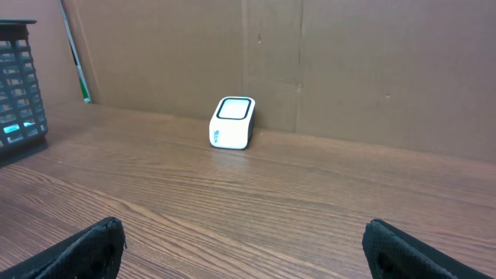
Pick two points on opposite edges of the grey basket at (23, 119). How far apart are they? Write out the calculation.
True size ≈ 25.6 cm
Edges: (23, 19), (23, 143)
Size in the image = 143 - 19 = 124 px
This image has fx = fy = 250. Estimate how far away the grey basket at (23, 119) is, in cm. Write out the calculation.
Distance = focal length * true size / size in the image = 250 * 25.6 / 124 = 51.6 cm
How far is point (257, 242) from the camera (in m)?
0.330
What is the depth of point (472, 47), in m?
0.448
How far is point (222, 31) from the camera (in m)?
0.633
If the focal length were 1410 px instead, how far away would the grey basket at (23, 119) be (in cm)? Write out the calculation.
Distance = focal length * true size / size in the image = 1410 * 25.6 / 124 = 291.1 cm
